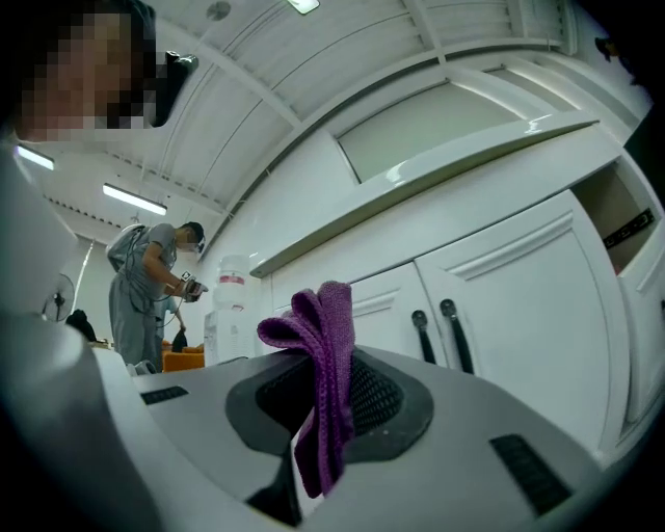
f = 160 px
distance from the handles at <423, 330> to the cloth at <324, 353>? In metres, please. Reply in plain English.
The estimated distance from the cloth at <324, 353> to the handles at <423, 330> is 0.129m.
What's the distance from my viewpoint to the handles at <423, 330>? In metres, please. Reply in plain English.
The z-distance from the camera to the handles at <423, 330> is 0.156m.
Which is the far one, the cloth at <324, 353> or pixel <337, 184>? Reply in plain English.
Between the cloth at <324, 353> and pixel <337, 184>, the greater distance from the camera belongs to pixel <337, 184>.
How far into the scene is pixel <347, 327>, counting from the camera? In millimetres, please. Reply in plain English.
Along the camera's viewing axis, pixel <347, 327> is 95mm out.
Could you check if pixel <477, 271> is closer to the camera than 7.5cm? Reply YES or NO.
NO
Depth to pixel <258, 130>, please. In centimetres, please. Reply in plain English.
From the lens, pixel <258, 130> is about 144.7cm away.
